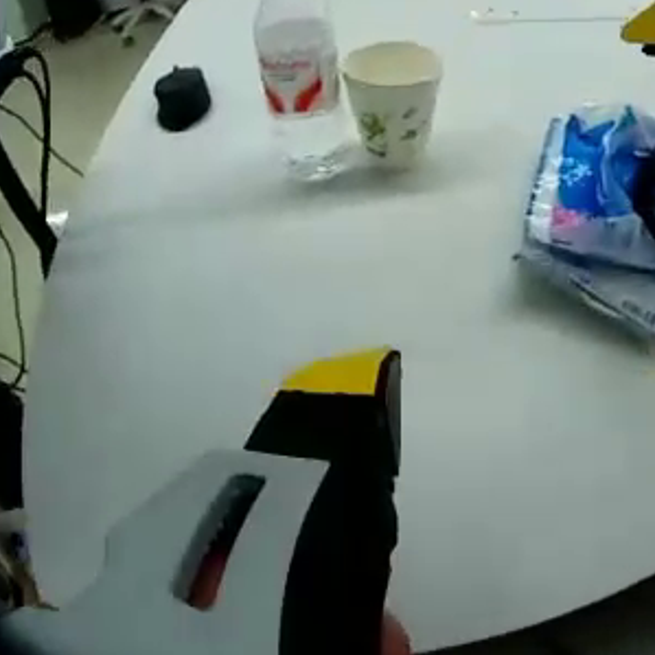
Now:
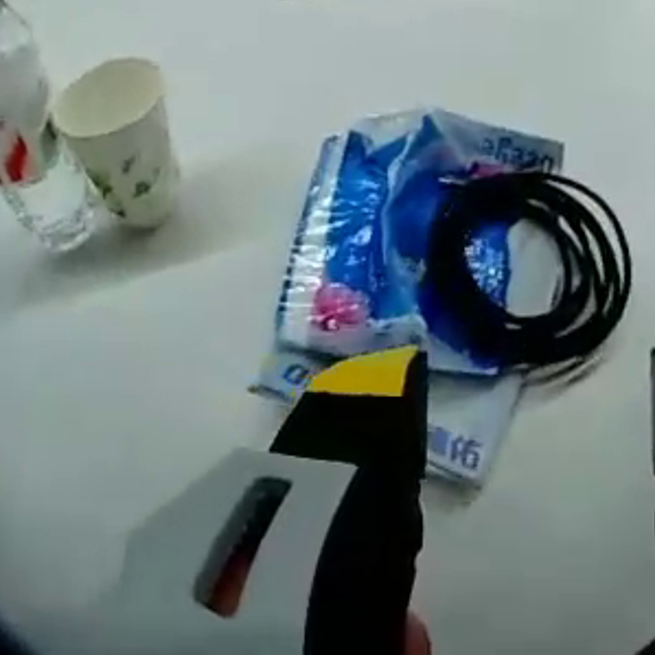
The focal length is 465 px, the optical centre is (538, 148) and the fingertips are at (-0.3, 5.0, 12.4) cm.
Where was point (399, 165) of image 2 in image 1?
[610, 136]
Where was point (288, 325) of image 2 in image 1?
[534, 229]
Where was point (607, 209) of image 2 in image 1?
out of view
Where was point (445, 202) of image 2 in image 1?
[641, 164]
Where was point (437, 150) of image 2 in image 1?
[633, 131]
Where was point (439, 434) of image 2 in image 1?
[635, 309]
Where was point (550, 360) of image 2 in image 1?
out of view
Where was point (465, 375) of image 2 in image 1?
out of view
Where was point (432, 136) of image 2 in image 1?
[631, 121]
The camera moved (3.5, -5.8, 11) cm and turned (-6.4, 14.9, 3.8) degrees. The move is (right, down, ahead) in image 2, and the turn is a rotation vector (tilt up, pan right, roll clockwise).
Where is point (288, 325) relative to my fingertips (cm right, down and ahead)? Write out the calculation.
Match in image 1: (534, 229)
Lens distortion: too large to triangulate
Estimated depth ≈ 17.3 cm
Right of the camera ≈ -11.1 cm
Down from the camera ≈ 7.8 cm
From the fingertips = (right, down, depth) - fingertips = (-11.1, 7.8, 17.3) - (-0.3, 5.0, 12.4) = (-10.8, 2.8, 4.9) cm
Between the fingers? no
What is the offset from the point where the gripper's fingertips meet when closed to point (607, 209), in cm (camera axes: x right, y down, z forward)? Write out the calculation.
Match in image 1: out of view, so can't triangulate
Estimated depth ≈ 26.0 cm
Right of the camera = (x - centre x) · depth / focal length = (607 - 538) · 26.0 / 465 = 3.9 cm
Down from the camera = (y - centre y) · depth / focal length = (209 - 148) · 26.0 / 465 = 3.4 cm
From the fingertips = (right, down, depth) - fingertips = (3.9, 3.4, 26.0) - (-0.3, 5.0, 12.4) = (4.2, -1.6, 13.6) cm
Between the fingers? no
